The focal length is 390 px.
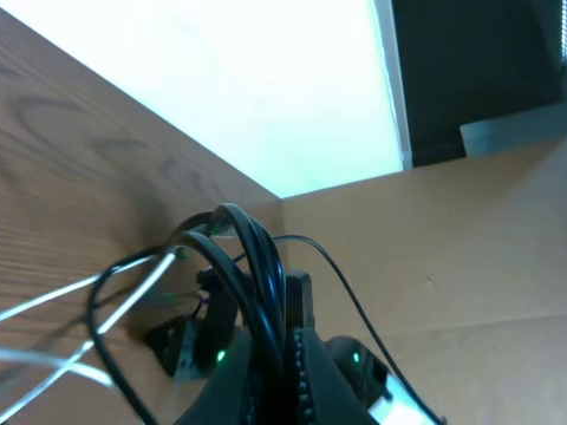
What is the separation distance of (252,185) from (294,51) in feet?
1.545

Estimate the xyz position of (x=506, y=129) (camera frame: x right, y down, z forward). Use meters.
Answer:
(0.558, -0.209, 0.966)

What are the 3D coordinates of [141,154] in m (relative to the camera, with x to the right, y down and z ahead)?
(-0.209, -0.086, 0.559)

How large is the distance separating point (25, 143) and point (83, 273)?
0.147 metres

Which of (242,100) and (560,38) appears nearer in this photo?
(242,100)

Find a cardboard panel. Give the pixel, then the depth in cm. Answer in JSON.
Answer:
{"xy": [488, 237], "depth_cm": 93.3}

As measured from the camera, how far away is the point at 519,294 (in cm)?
89.0

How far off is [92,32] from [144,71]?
3.39 inches

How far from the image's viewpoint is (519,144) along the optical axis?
95.2 cm

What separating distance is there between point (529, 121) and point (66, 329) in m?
1.063

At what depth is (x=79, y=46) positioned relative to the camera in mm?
453

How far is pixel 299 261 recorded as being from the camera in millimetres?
1078

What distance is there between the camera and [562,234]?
34.81 inches

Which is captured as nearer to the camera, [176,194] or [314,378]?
[314,378]

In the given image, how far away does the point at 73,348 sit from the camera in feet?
1.267

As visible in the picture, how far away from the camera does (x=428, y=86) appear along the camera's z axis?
2.446ft

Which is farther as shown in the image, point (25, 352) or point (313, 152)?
point (313, 152)

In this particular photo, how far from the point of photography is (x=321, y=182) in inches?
41.03
